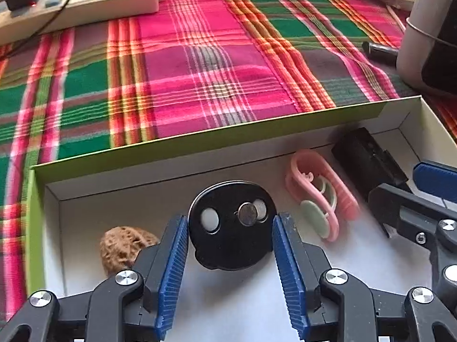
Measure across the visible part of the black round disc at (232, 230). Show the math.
Physical size ≈ 4.1 cm
Edge pixels: (232, 180), (232, 271)
Apparent size = 271 - 180 = 91 px
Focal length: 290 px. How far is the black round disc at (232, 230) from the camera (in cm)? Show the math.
Distance = focal length · physical size / apparent size = 290 · 4.1 / 91 = 13.1 cm
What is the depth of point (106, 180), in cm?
14.1
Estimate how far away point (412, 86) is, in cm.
23.0
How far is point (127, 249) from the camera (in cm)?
10.9
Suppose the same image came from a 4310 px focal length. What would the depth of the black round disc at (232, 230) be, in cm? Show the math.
Distance = focal length · physical size / apparent size = 4310 · 4.1 / 91 = 194.2 cm
